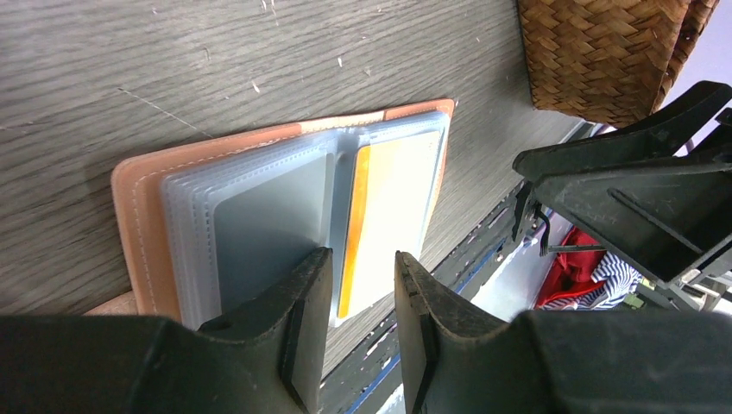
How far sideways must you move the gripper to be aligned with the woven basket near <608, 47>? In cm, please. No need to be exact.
14 cm to the right to line up with the woven basket near <608, 47>.

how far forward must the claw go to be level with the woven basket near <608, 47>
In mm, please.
Around 123 mm to go.

